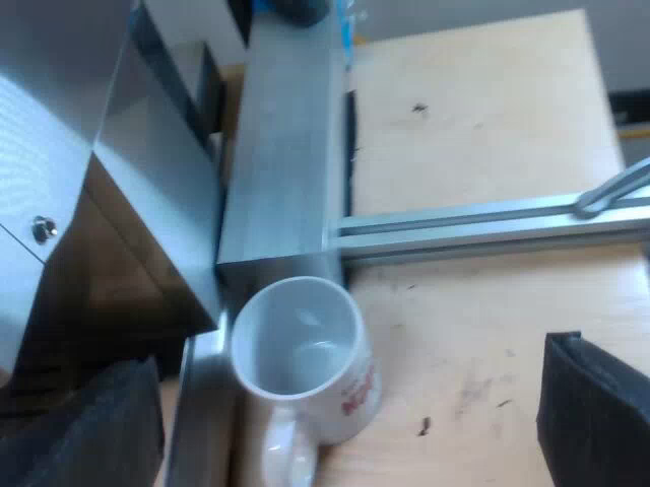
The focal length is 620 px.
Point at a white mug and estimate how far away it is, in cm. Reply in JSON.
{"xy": [301, 345], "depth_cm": 43.0}
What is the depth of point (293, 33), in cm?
54.8
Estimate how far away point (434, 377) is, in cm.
43.5
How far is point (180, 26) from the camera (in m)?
0.75
